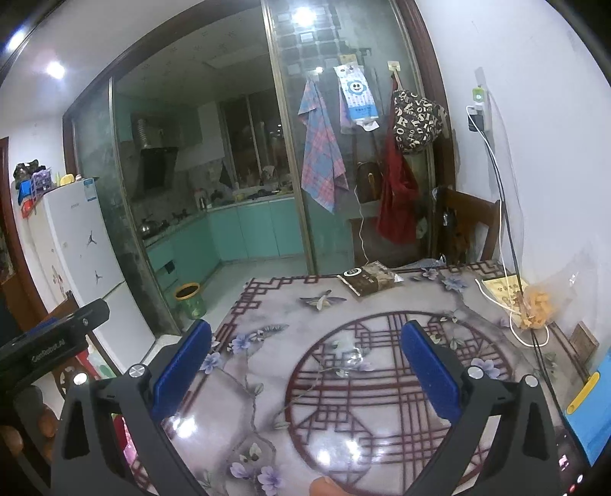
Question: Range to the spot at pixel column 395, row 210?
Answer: 100.8 centimeters.

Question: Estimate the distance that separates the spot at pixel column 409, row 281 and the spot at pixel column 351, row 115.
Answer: 70.8 centimeters.

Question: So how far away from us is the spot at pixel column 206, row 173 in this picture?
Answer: 304.9 centimeters.

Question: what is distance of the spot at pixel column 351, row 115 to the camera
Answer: 84.7 centimeters.

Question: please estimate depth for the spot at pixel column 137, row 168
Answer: 190.3 centimeters.

